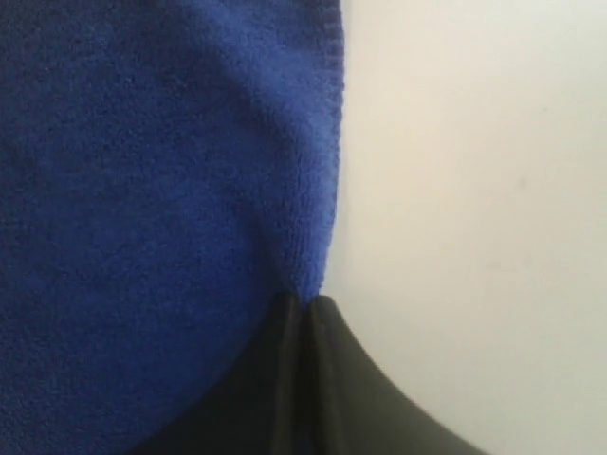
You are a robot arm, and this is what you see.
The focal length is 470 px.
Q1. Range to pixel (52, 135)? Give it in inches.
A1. 5.5 inches

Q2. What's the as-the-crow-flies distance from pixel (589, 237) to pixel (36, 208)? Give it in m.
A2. 0.156 metres

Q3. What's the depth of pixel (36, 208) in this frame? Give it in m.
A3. 0.136 metres

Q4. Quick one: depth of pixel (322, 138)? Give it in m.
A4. 0.133 metres

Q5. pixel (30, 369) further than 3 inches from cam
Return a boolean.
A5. True

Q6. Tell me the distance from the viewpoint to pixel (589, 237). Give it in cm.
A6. 13.1 centimetres

